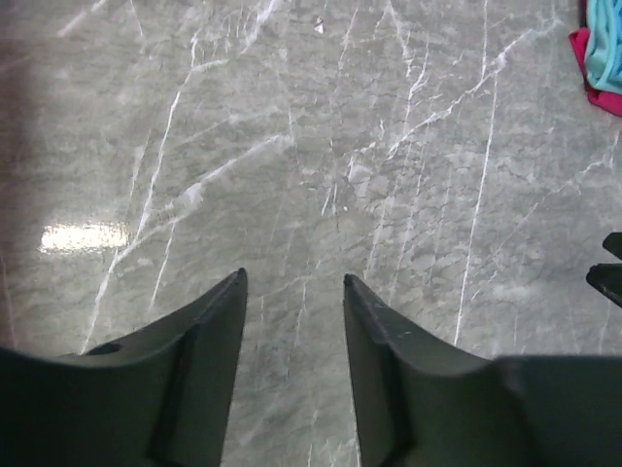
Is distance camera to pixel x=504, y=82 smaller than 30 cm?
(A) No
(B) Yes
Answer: (A) No
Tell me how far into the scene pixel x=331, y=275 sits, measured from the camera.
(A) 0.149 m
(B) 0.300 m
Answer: (B) 0.300 m
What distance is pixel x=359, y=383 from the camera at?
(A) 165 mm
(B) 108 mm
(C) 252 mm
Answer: (B) 108 mm
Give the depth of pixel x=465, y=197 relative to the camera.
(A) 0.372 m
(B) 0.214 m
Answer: (A) 0.372 m
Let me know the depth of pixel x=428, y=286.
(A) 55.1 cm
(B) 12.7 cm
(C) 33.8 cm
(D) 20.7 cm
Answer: (C) 33.8 cm
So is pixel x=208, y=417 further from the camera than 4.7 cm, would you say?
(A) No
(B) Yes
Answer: (B) Yes
